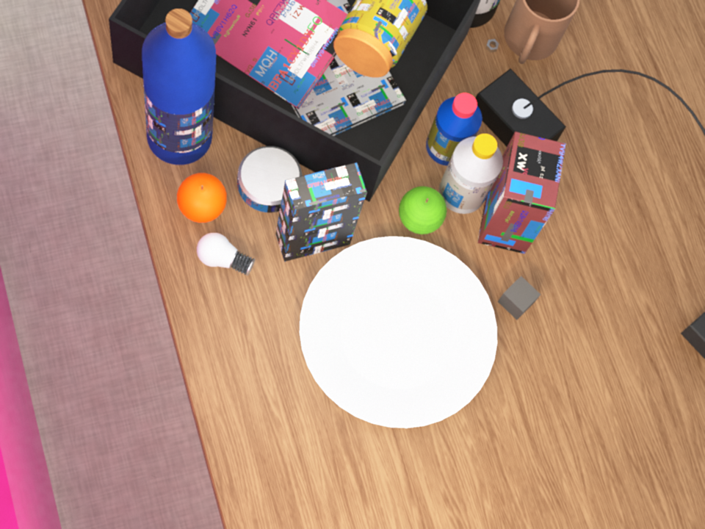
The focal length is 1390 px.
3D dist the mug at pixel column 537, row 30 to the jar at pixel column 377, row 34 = 0.8 ft.
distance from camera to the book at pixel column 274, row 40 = 6.1 ft.
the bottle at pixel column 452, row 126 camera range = 5.9 ft.
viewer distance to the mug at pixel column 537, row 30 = 6.2 ft.
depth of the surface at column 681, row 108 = 6.5 ft.
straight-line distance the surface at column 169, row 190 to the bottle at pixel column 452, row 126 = 1.3 ft.
